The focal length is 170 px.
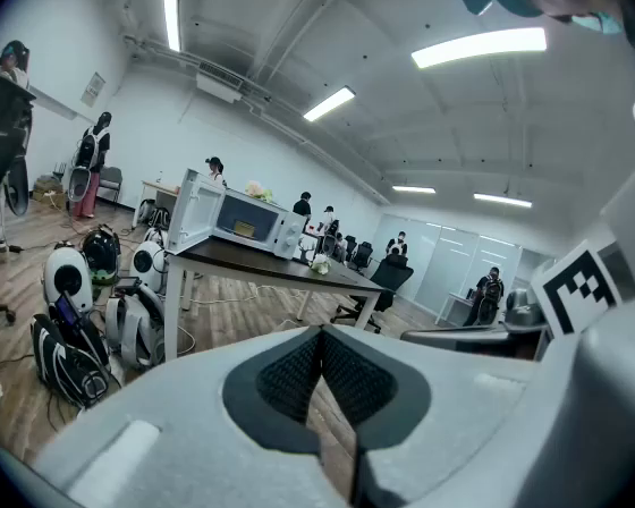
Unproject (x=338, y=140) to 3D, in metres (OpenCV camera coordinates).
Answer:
(0.474, -2.667, 3.493)

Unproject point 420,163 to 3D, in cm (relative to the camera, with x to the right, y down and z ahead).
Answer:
(284.5, -248.5, 391.7)

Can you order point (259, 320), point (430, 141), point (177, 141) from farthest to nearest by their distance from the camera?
1. point (430, 141)
2. point (177, 141)
3. point (259, 320)

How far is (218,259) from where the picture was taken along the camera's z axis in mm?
566

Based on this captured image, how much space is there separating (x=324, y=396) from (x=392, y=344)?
52.37 inches

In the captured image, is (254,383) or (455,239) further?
(455,239)

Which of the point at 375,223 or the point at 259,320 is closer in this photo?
the point at 259,320

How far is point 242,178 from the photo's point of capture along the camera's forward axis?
3.456 meters

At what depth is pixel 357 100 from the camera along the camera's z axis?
2.672m

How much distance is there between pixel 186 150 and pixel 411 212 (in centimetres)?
632.9

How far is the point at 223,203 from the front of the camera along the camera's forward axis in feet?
2.594

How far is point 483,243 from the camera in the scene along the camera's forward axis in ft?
10.999

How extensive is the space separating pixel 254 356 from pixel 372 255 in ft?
19.872

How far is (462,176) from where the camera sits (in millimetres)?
3354

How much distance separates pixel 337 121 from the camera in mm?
3572

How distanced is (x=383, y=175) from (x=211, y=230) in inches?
208.63

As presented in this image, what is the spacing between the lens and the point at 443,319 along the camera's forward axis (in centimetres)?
368.2

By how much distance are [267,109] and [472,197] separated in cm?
577.8

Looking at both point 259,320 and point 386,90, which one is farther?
point 386,90

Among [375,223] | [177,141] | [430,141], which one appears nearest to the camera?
[177,141]

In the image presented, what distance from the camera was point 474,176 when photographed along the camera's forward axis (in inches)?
121.18

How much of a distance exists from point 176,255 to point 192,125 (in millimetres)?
3964

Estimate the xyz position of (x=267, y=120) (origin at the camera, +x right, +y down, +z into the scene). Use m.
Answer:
(-1.125, -2.859, 3.024)
